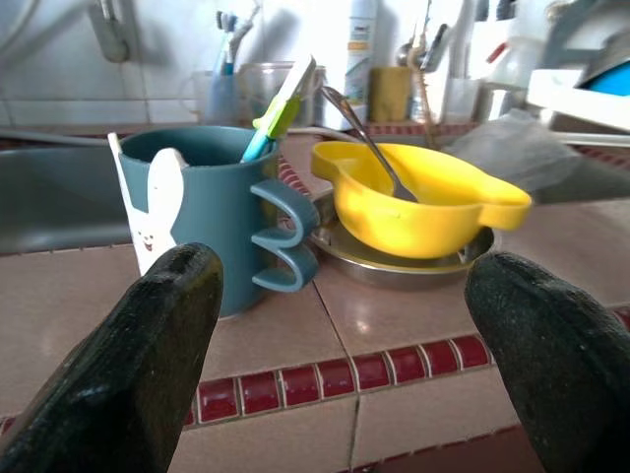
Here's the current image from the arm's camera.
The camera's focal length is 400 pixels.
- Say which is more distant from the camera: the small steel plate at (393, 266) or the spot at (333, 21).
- It would be the spot at (333, 21).
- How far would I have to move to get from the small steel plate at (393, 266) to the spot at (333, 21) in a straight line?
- Somewhere around 45.7 centimeters.
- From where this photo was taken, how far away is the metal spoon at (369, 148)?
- It's about 30.0 centimeters away.
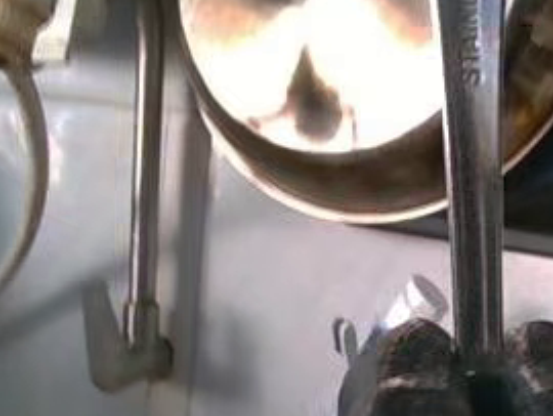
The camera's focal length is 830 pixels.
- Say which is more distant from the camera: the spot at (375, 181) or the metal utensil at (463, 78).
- It would be the spot at (375, 181).
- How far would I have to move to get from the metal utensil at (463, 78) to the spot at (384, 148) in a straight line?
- Somewhere around 36.3 centimeters.
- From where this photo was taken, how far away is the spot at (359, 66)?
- It's about 44.9 centimeters away.
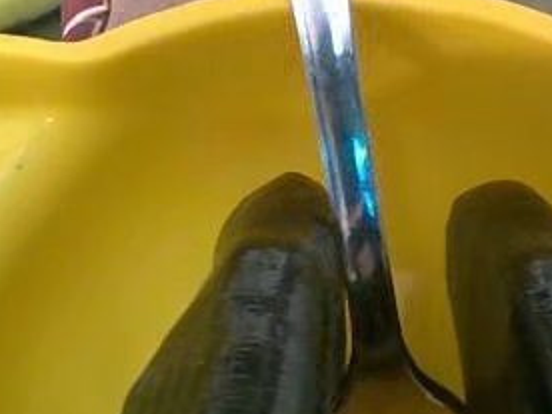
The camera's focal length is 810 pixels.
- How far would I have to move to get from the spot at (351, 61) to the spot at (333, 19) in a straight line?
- Somewhere around 0.5 centimeters.
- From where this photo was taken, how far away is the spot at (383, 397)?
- It's about 9.6 centimeters away.
